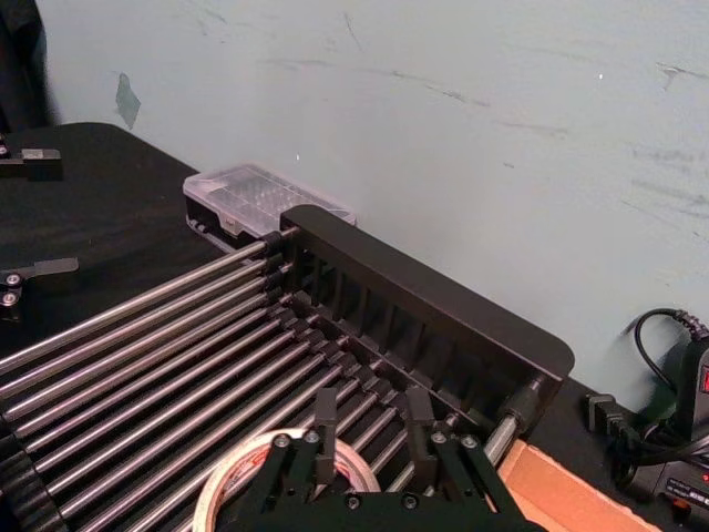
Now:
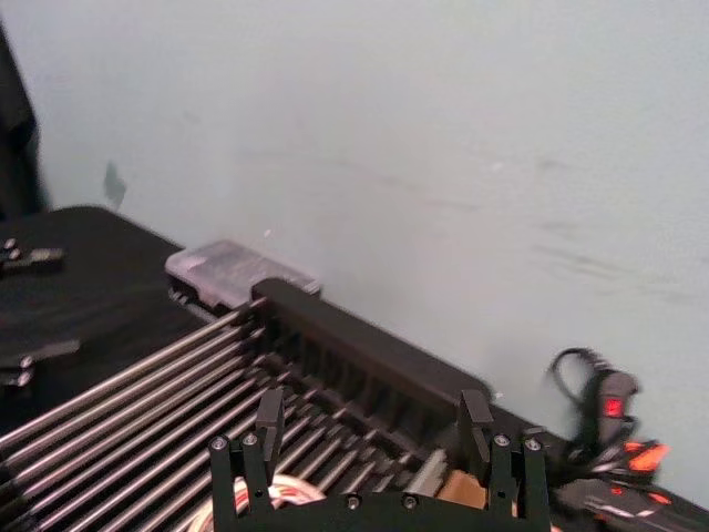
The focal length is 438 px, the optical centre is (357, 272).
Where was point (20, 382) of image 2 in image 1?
[6, 302]
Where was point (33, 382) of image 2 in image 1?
[23, 305]
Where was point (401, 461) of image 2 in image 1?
[448, 423]
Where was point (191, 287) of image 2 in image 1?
[211, 212]
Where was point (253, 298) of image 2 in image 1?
[281, 228]
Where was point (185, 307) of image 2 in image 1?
[203, 236]
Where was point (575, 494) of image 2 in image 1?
[653, 477]
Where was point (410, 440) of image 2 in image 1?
[458, 399]
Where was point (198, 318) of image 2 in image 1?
[218, 248]
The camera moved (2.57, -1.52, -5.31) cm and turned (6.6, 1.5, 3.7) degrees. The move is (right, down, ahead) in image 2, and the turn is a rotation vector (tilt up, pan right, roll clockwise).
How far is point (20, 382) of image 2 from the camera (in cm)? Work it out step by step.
Match in image 1: (6, 302)
Lens distortion: small
Without the rotation = (6, 302) rotated by (-6.6, -1.5, -3.7) degrees = (-15, 379)
Parallax in x = -15 − 20 = -35 px
Pixels from centre = -15 − 357 = -372 px
Depth = (focal length × move right − pixels from centre × move ahead) / parallax = (438 × 2.57 − (-372) × (-5.31)) / (-35) = (1125.66 − 1975.32) / (-35) = -849.66 / (-35) = 24.3 cm
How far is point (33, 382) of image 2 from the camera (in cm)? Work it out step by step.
Match in image 1: (23, 305)
Lens distortion: small
Without the rotation = (23, 305) rotated by (-6.6, -1.5, -3.7) degrees = (3, 381)
Parallax in x = 3 − 33 = -30 px
Pixels from centre = 3 − 357 = -354 px
Depth = (focal length × move right − pixels from centre × move ahead) / parallax = (438 × 2.57 − (-354) × (-5.31)) / (-30) = (1125.66 − 1879.74) / (-30) = -754.08 / (-30) = 25.1 cm
